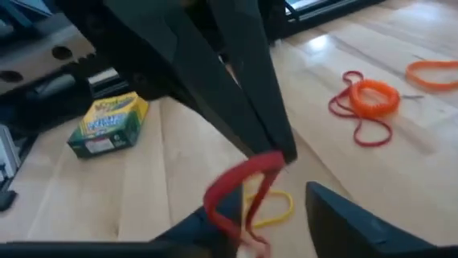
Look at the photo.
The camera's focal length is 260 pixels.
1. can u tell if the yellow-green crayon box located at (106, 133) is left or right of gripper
Left, judging by the image.
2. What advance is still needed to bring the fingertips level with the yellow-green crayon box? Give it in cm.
I'd say 19.4 cm.
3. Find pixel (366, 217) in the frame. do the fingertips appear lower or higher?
In the frame, the fingertips appear higher than pixel (366, 217).
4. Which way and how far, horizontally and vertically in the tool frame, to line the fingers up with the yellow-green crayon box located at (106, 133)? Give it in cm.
Shift 18.6 cm to the left and 3.7 cm down.
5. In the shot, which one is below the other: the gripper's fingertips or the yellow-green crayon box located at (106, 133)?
The gripper's fingertips appear below the yellow-green crayon box located at (106, 133) in the shot.
